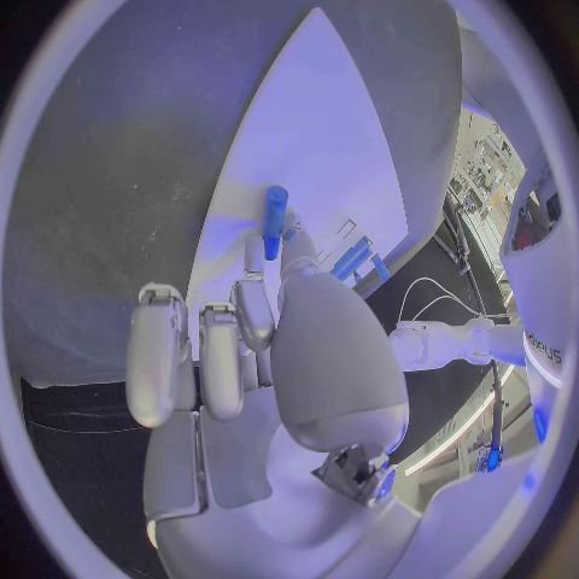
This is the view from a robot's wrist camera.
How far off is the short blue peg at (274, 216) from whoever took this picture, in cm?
Maybe 10.2 cm.
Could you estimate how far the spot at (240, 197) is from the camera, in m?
It's roughly 0.097 m from the lens.
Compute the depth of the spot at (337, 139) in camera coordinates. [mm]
Maybe 90 mm.
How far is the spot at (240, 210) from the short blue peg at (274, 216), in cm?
Estimated: 2.4 cm.
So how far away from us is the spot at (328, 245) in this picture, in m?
Roughly 0.165 m from the viewpoint.
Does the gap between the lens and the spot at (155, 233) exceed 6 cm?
Yes
